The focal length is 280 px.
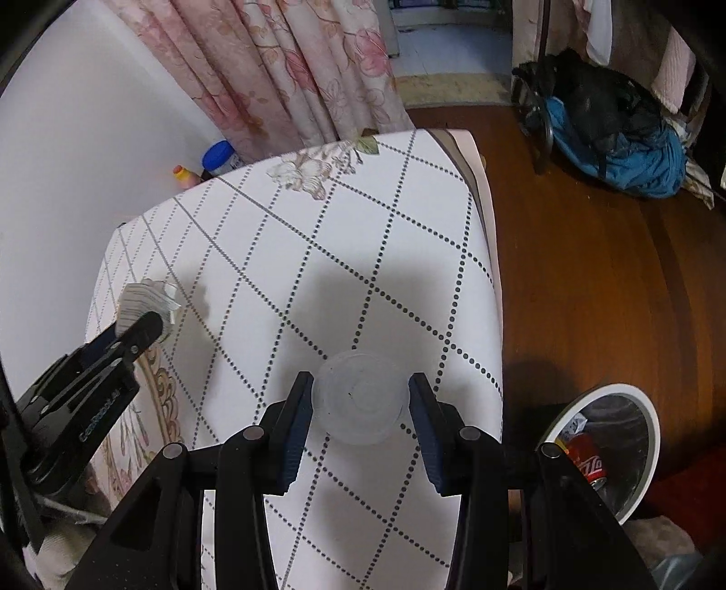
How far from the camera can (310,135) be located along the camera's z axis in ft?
2.439

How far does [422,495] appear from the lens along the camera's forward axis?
13.8 centimetres

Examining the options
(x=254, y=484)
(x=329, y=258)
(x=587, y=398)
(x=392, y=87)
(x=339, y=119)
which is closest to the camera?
(x=254, y=484)

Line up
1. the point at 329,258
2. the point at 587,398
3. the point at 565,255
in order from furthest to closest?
the point at 565,255 > the point at 587,398 > the point at 329,258

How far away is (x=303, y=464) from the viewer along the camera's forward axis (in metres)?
0.160

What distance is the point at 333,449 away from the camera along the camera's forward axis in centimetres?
15.9

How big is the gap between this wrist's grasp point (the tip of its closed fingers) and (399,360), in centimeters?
4.2

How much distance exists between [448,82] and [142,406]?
4.349 ft

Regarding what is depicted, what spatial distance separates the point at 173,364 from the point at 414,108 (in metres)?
1.034

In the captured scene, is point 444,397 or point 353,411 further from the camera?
point 444,397

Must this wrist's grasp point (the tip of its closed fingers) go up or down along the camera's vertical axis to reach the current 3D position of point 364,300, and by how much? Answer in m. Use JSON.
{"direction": "up", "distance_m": 0.041}

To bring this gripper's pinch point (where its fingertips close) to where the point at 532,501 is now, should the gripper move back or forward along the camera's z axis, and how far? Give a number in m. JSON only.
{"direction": "back", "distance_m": 0.076}

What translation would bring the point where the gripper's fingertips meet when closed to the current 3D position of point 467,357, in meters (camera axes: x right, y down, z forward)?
(0.062, -0.008, 0.026)

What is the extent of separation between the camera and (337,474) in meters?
0.154

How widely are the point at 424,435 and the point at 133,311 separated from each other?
0.205 metres

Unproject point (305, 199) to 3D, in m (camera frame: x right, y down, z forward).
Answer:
(-0.046, -0.091, 0.219)

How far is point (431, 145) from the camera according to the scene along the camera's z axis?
205mm

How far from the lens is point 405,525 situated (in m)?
0.134

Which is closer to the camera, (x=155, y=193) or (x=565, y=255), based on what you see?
(x=565, y=255)

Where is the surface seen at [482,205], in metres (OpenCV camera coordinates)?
(0.100, -0.085, 0.204)

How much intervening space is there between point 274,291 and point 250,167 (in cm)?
15.9

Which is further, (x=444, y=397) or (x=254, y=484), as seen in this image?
(x=444, y=397)

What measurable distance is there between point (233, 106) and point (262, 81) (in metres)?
0.111

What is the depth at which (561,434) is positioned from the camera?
36.5 centimetres

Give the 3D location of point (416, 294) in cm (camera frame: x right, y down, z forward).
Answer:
(3.5, -0.9, 17.3)

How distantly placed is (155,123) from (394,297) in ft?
3.396

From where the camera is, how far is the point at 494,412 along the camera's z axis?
147 mm
